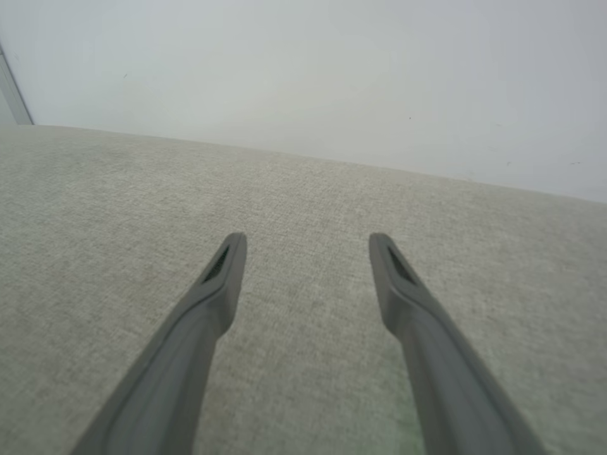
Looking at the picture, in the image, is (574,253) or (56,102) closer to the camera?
(574,253)

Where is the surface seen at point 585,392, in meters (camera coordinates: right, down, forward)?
(0.092, 0.054, 0.096)

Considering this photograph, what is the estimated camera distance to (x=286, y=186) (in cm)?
22.6

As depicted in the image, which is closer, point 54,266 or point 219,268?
point 219,268

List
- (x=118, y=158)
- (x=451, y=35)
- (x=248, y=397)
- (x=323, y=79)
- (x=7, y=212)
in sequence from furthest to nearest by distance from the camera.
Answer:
(x=323, y=79), (x=451, y=35), (x=118, y=158), (x=7, y=212), (x=248, y=397)

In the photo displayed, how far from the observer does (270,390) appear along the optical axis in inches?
3.84

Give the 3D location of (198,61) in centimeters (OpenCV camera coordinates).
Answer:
(-16.4, -26.0, 47.6)

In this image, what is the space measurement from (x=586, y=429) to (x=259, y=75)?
1.591 ft

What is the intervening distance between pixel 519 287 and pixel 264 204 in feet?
0.47

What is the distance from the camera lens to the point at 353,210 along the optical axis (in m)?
0.20

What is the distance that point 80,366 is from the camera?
0.10 meters

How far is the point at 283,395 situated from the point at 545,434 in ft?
0.25

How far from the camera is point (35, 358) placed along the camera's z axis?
0.10 meters

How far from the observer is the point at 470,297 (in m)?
0.13

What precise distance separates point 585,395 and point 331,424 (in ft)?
0.27

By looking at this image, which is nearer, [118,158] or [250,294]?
[250,294]

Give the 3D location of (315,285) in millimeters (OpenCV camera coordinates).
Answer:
(5, 26, 136)

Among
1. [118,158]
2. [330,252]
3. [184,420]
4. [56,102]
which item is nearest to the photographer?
[184,420]

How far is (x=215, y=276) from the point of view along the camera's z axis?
9.3 centimetres

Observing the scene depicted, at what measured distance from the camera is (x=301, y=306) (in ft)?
0.41

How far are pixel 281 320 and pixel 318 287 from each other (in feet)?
0.08

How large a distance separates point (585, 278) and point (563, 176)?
30.5cm

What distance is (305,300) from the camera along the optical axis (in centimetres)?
12.8
